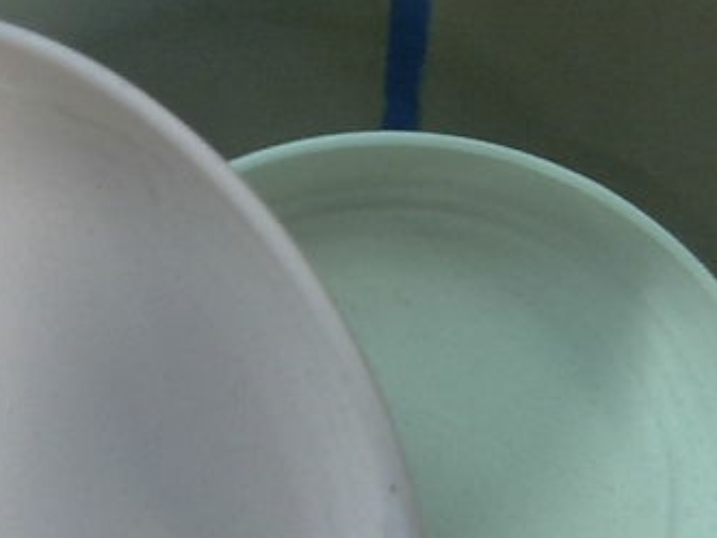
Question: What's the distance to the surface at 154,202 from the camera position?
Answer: 0.18 m.

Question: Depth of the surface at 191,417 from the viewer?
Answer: 0.19 m.

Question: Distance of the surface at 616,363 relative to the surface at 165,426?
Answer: 0.12 m.

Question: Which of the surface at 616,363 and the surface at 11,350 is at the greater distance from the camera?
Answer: The surface at 616,363.

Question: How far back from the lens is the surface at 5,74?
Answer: 0.18 m.

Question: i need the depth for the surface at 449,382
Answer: 0.25 m.

